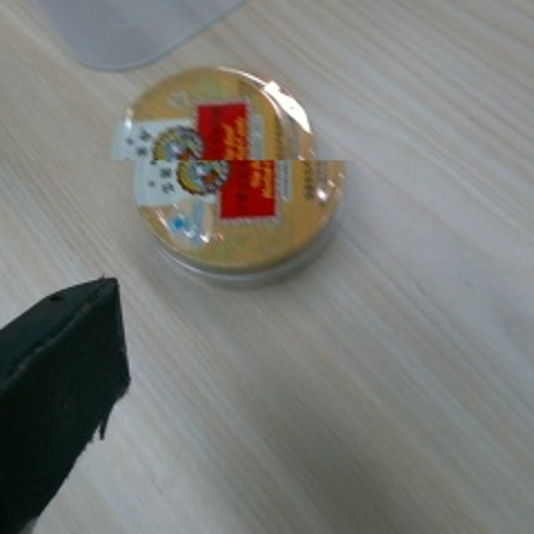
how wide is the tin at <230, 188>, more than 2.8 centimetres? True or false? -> true
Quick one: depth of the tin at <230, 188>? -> 16.2 centimetres
